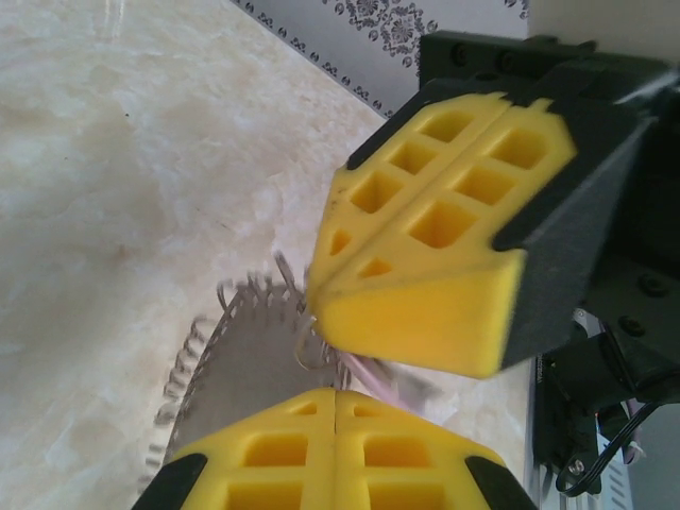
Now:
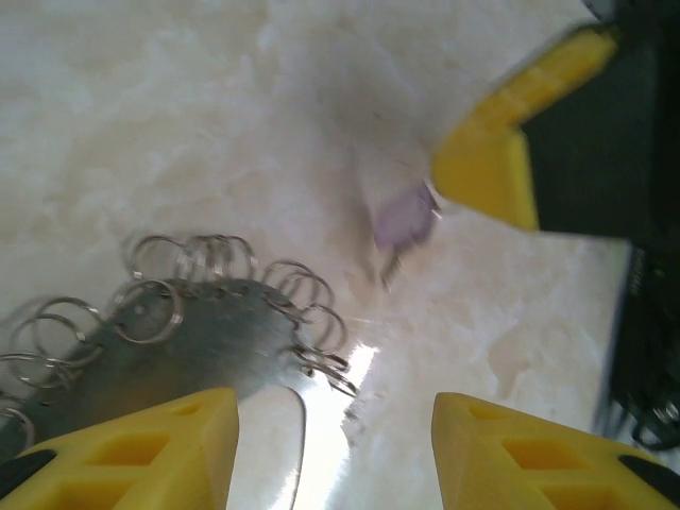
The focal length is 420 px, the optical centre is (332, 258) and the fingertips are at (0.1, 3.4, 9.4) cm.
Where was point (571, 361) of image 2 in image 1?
[501, 435]
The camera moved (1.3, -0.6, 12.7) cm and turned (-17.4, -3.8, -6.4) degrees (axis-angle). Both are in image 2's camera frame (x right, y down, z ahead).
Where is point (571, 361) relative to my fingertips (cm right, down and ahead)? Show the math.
In image 1: (501, 435)
Lens distortion: small
Corrected for the turn = (501, 435) rotated by (17.4, 3.8, 6.4) degrees = (506, 319)
Disparity in x = 506 − 571 = -65 px
Pixels from centre = 506 − 332 = 174 px
Depth = (focal length × move right − pixels from centre × move ahead) ÷ disparity = (420 × 1.3 − 174 × 12.7) ÷ (-65) = (546 − 2209.8) ÷ (-65) = -1663.8 ÷ (-65) = 25.6 cm
Right of the camera ≈ 14.8 cm
Down from the camera ≈ 6.4 cm
From the fingertips = (right, down, depth) − fingertips = (14.8, 6.4, 25.6) − (0.1, 3.4, 9.4) = (14.7, 3.0, 16.2) cm
Between the fingers? no
